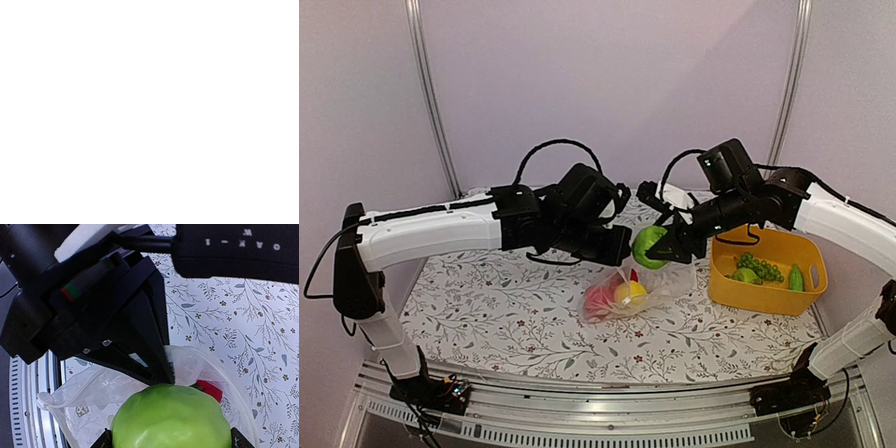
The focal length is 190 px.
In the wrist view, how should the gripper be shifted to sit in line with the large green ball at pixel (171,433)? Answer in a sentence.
The move is 0 centimeters left and 2 centimeters up.

